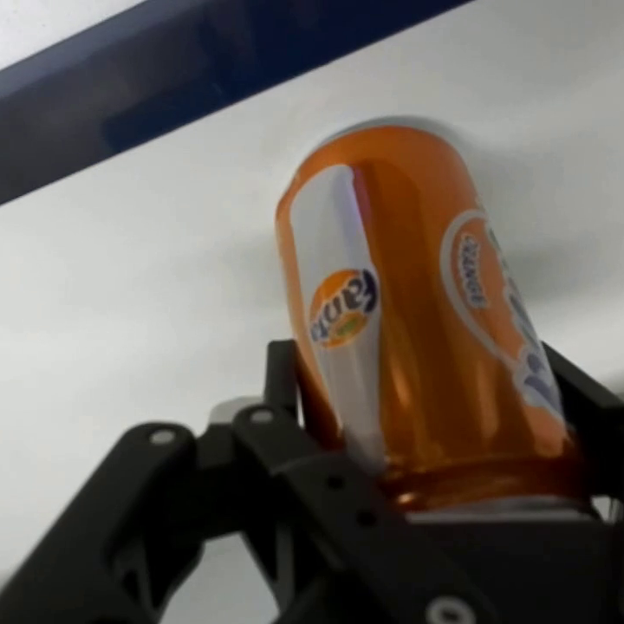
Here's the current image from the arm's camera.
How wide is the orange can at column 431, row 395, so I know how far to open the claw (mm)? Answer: 53
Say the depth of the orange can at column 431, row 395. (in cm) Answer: 12.5
